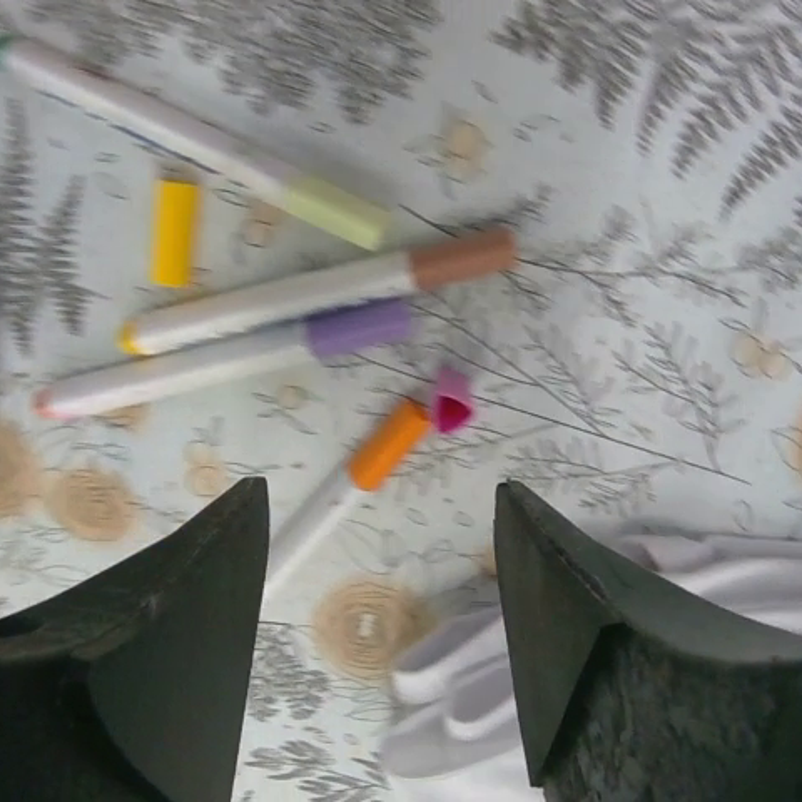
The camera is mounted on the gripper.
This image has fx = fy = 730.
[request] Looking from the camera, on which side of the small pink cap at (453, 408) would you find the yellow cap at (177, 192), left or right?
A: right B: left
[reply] B
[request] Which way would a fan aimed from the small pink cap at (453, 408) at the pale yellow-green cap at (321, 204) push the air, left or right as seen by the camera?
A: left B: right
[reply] A
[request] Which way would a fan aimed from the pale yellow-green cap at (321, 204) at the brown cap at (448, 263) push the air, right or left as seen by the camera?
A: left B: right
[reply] B
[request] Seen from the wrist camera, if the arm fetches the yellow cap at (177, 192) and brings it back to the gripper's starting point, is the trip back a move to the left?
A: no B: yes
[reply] A
